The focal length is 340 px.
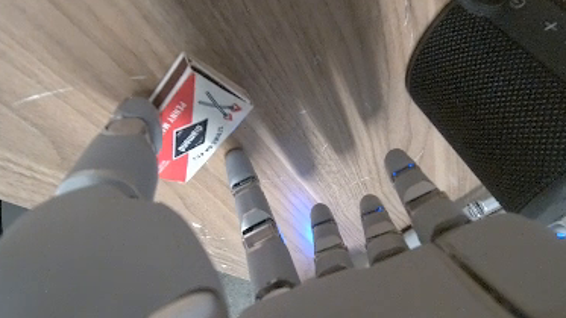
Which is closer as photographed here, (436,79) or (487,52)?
(487,52)

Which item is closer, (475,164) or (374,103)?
(475,164)

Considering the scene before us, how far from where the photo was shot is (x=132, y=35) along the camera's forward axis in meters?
0.13

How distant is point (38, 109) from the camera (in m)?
0.13

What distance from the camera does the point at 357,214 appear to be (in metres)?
0.32

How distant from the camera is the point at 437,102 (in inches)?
7.15

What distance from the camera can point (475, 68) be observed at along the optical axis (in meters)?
0.16

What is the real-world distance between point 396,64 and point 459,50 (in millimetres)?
34

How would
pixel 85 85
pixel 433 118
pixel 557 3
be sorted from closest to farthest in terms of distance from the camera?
pixel 85 85, pixel 557 3, pixel 433 118

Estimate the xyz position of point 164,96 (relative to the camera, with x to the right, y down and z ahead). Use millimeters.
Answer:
(-46, -22, 134)

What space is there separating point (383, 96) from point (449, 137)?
46 mm

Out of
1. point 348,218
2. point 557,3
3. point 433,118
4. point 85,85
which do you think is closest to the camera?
point 85,85

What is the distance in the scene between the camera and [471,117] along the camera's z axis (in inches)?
6.44

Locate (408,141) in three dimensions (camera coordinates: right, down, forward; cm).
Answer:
(9.8, -1.1, 26.2)

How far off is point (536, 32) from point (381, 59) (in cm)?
6.7

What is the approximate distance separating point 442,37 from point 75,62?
0.16 meters

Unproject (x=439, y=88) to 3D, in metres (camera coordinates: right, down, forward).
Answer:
(0.082, -0.033, 0.178)

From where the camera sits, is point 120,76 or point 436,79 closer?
point 120,76

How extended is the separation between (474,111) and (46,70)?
179 millimetres

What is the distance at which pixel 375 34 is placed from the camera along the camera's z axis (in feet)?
0.56

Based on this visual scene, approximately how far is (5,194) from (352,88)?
6.92 inches

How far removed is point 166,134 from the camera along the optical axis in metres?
0.14

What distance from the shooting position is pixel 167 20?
0.13m
